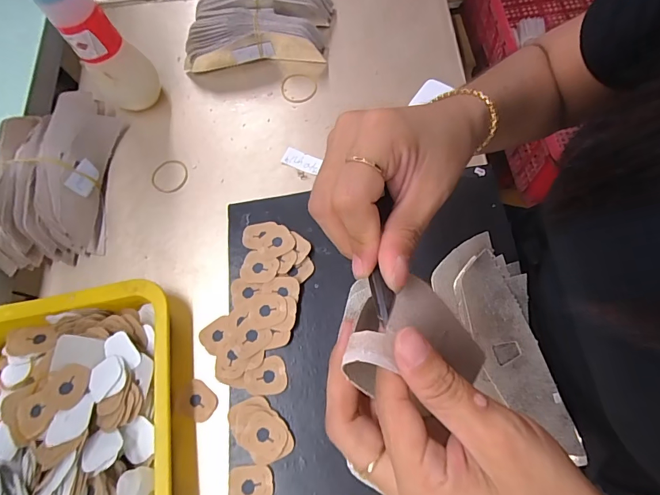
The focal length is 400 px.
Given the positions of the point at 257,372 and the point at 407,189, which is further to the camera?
the point at 257,372

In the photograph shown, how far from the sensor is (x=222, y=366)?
15.56 inches

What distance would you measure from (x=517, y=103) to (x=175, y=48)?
0.477 meters

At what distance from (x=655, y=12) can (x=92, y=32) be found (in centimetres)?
49.5

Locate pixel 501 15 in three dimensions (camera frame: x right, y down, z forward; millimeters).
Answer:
(337, -456, 734)

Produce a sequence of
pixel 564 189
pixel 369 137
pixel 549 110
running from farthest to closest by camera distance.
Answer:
pixel 549 110 → pixel 564 189 → pixel 369 137

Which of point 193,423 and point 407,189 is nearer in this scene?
point 407,189

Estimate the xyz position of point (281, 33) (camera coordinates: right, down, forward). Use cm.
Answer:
(-6.1, -27.4, 49.7)

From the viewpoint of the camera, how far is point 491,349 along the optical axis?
35.9cm

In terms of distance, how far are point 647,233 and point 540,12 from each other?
3.294ft

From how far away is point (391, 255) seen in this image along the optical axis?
185mm

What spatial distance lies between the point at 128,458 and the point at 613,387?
1.305ft

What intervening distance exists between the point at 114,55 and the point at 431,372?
48.9cm

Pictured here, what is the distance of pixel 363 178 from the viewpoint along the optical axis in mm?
177

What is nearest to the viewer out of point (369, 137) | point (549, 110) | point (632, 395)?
point (369, 137)

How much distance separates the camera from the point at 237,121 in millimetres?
518

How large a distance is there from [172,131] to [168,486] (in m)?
0.394

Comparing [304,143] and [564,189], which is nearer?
[564,189]

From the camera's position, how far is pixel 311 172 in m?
0.485

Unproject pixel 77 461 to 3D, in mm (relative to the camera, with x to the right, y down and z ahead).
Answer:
(-215, 182, 369)

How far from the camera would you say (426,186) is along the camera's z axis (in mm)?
199

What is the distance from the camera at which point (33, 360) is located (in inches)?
16.82

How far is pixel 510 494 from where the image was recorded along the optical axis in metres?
0.150
